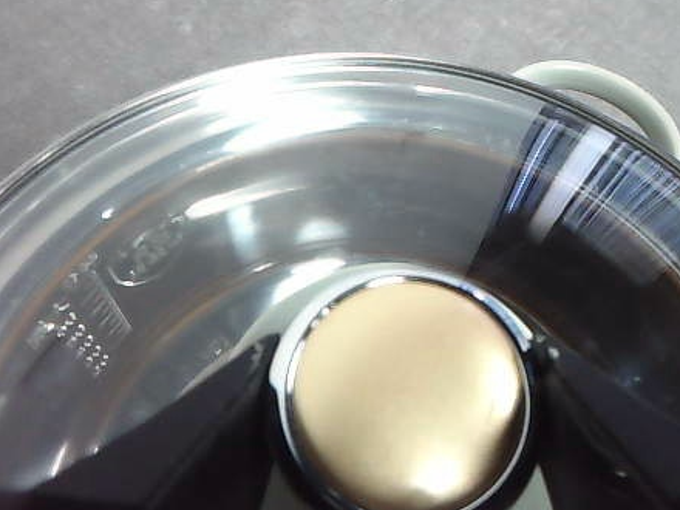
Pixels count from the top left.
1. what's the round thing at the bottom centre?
It's a knob with a shiny gold top.
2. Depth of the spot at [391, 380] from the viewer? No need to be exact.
11 centimetres.
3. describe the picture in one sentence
A close-up from above of a clear glass lid with a gold-topped knob, with a pale green loop handle at the upper right, a grey surface behind and dark gripper fingers at the bottom.
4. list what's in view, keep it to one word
Cookware
